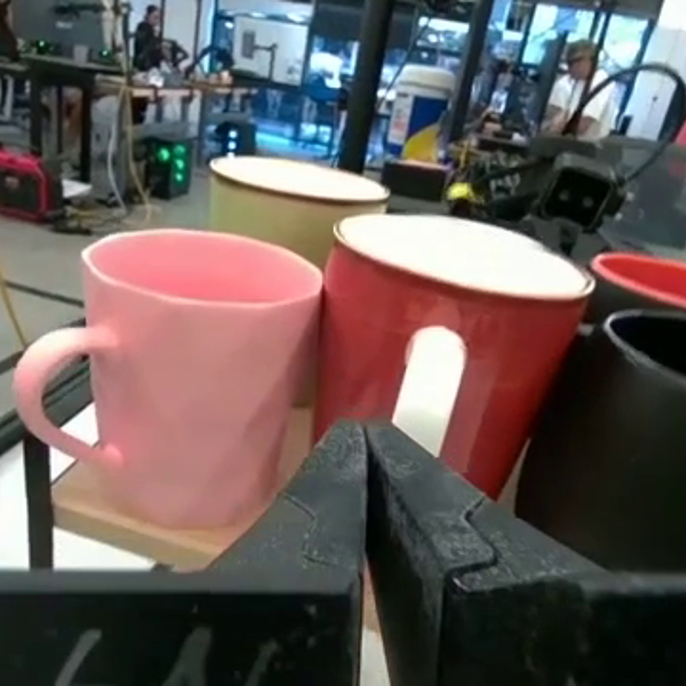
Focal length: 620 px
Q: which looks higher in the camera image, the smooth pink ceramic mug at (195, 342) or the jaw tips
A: The smooth pink ceramic mug at (195, 342)
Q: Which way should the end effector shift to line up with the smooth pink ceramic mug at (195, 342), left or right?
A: Left
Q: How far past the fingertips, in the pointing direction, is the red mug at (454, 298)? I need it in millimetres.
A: About 85 millimetres
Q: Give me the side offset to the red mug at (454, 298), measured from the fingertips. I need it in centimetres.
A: Right 3.5 centimetres
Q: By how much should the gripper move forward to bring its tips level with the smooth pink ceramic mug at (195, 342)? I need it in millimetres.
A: About 98 millimetres
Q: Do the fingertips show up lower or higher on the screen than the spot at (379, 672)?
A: Higher
